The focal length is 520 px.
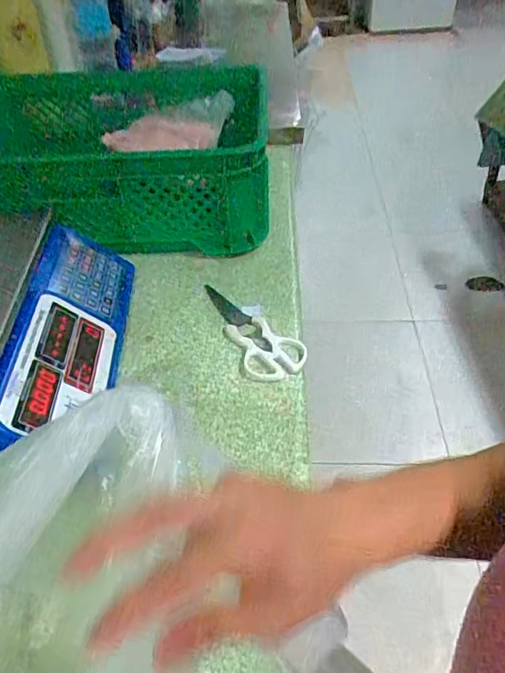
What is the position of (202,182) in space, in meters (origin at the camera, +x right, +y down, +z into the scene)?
(-0.067, -0.205, 0.694)

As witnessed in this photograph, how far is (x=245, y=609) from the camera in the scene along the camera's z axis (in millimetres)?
226

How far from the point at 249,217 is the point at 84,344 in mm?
316

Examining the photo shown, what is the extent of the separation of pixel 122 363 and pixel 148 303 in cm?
10.8

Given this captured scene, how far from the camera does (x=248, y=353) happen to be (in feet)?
2.018

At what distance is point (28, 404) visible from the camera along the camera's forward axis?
481 millimetres

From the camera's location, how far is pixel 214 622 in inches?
8.76

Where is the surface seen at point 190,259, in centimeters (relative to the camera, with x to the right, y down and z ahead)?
(-8.9, -11.1, 75.3)

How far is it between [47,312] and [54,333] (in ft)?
0.079

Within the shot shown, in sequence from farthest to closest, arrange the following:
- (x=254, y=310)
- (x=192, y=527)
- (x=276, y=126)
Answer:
(x=276, y=126) > (x=254, y=310) > (x=192, y=527)

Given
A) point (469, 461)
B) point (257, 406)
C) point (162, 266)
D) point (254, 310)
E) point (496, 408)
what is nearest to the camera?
point (469, 461)

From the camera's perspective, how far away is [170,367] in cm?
61.4

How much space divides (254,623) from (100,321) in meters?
0.446

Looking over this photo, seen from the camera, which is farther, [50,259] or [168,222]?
[168,222]

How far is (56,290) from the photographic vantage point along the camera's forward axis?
591mm

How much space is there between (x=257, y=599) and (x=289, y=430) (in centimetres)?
31.4

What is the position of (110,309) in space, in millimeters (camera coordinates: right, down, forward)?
(-174, -34, 641)

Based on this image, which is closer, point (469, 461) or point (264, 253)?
point (469, 461)

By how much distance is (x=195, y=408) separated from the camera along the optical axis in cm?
56.5

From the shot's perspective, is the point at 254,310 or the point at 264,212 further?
the point at 264,212

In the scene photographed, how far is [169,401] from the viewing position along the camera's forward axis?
1.884ft

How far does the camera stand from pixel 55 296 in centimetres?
57.9

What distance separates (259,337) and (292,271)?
130 millimetres
